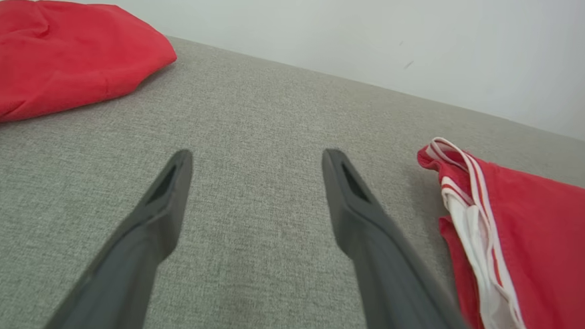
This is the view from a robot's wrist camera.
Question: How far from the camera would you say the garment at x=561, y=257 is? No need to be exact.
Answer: roughly 0.22 m

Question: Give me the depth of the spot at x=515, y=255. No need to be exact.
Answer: roughly 0.21 m

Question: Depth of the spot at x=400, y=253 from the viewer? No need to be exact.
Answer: roughly 0.07 m

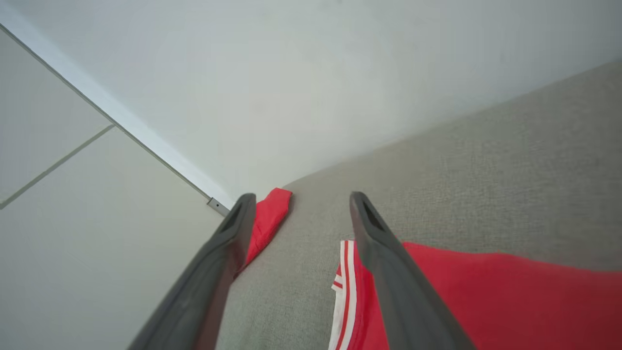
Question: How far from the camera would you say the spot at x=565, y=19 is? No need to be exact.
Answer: roughly 0.33 m

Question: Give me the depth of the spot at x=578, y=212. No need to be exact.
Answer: roughly 0.16 m

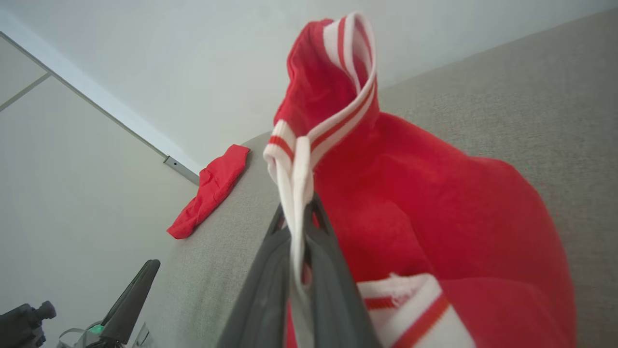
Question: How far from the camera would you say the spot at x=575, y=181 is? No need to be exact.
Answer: roughly 0.16 m

